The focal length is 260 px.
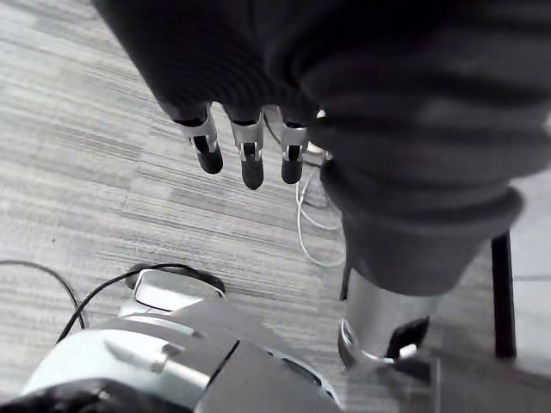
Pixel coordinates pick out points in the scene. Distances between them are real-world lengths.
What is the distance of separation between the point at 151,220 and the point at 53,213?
17.5 centimetres

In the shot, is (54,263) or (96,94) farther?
(96,94)

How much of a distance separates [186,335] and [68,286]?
1.560 ft

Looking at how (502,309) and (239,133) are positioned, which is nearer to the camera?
(239,133)

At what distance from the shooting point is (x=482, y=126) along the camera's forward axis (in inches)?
2.98

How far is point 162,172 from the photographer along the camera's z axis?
58.4 centimetres

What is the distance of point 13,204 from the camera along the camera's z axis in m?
0.488

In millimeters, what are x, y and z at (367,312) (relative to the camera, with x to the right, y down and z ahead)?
(43, 50, 132)

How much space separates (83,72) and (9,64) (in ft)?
0.475

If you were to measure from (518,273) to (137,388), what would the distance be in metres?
0.920

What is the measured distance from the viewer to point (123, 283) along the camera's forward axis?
0.507m

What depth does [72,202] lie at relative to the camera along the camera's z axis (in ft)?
1.711

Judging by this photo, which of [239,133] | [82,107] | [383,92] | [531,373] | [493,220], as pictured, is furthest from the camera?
[82,107]

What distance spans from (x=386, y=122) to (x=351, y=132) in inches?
0.42

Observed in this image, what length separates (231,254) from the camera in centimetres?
58.3

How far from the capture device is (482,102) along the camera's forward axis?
0.210 ft

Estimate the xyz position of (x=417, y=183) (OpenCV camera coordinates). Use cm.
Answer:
(4.7, -1.1, 9.1)

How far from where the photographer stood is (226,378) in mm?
127

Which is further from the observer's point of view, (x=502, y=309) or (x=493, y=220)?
(x=502, y=309)

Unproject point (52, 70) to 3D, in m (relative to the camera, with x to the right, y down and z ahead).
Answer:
(-0.514, -0.321, 0.569)

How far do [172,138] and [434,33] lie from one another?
65.5 cm

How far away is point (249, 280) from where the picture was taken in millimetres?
582

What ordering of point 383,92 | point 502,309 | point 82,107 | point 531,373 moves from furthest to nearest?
point 502,309 > point 82,107 > point 531,373 > point 383,92
